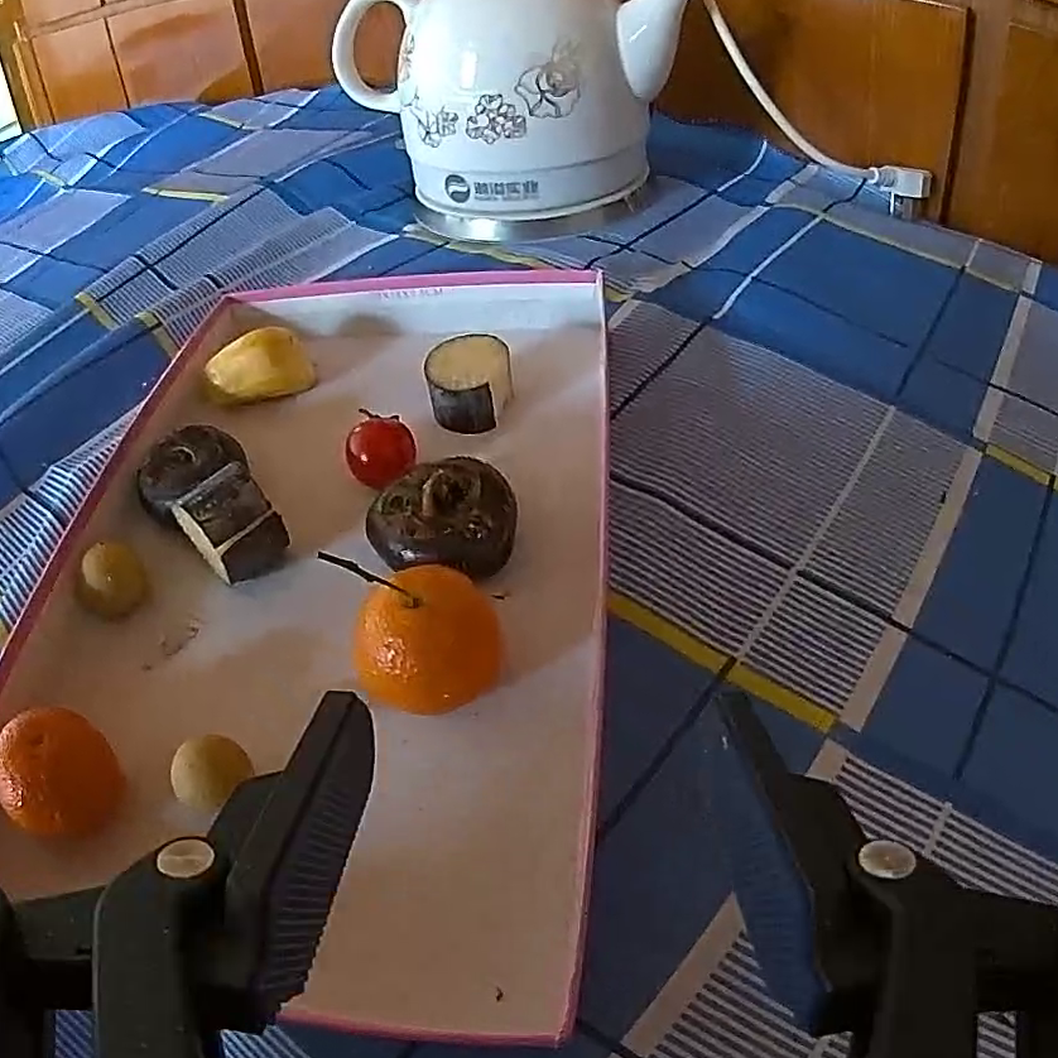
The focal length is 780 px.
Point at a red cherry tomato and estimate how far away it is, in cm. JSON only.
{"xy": [378, 447], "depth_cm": 27.4}
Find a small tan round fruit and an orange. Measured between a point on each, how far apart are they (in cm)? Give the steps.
Small tan round fruit: pixel (210, 766), depth: about 18.5 cm
Orange: pixel (427, 647), depth: about 19.9 cm
Offset across the image: about 6.7 cm
Depth offset = 19.9 - 18.5 = 1.4 cm
Straight-line distance = sqrt(offset across the image^2 + depth offset^2) = sqrt(6.7^2 + 1.4^2) = 6.8 cm
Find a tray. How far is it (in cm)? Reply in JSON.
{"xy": [456, 937], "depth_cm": 17.0}
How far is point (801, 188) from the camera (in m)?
0.463
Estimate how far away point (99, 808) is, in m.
0.182
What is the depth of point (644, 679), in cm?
22.4
